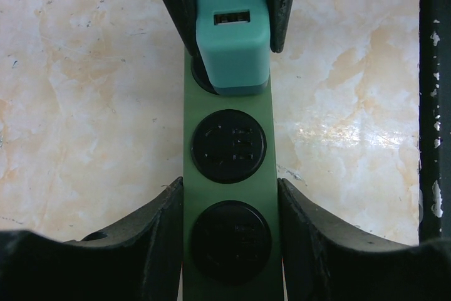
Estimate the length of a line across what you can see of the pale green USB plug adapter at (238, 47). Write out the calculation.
Physical size ≈ 2.5 cm
Edge pixels: (198, 47), (269, 47)
Apparent size = 269 - 198 = 71 px
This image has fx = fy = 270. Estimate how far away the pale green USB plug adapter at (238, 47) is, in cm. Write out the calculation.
Depth = focal length · physical size / apparent size = 270 · 2.5 / 71 = 9.5 cm
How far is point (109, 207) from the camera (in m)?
0.163
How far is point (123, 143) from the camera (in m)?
0.171
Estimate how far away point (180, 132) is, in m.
0.168
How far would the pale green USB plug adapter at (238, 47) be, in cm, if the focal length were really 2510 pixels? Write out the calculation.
Depth = focal length · physical size / apparent size = 2510 · 2.5 / 71 = 88.4 cm
